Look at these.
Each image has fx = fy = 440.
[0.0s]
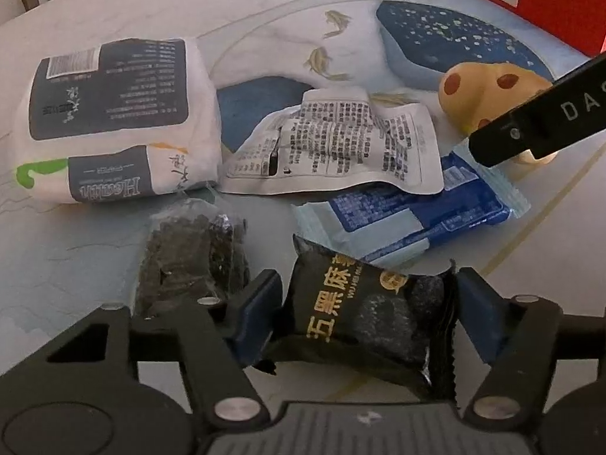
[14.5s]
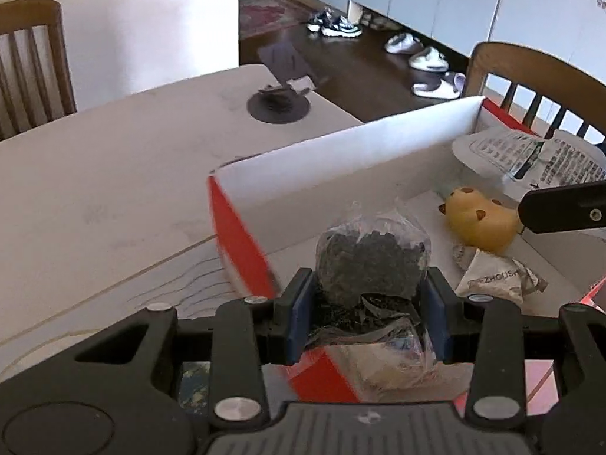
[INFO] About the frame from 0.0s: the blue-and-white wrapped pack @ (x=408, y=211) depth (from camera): 0.189m
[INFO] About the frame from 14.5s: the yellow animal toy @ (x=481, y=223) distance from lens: 0.381m
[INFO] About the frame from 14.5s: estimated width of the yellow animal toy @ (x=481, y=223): 0.048m
